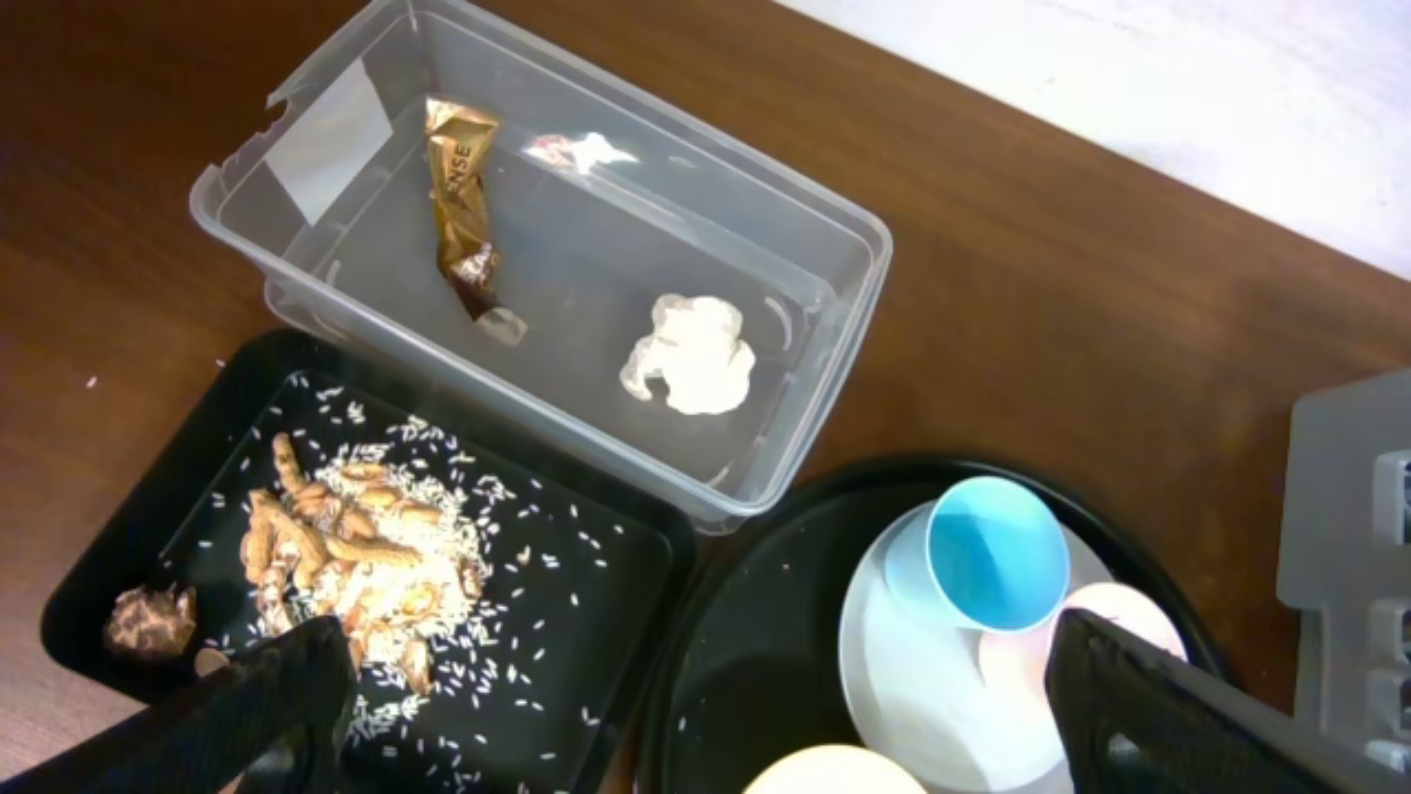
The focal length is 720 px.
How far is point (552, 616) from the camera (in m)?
0.397
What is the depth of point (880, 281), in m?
0.379
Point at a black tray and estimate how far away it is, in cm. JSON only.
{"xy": [746, 704], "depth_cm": 39.9}
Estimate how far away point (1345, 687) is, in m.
0.412
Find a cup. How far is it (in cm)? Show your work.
Location: (977, 554)
Opposite edges: (887, 554), (1068, 554)
Apparent span = 1068 - 887 = 181 px
Real span ≈ 9.1 cm
Depth = focal length · real span / apparent span = 720 · 9.1 / 181 = 36.2 cm
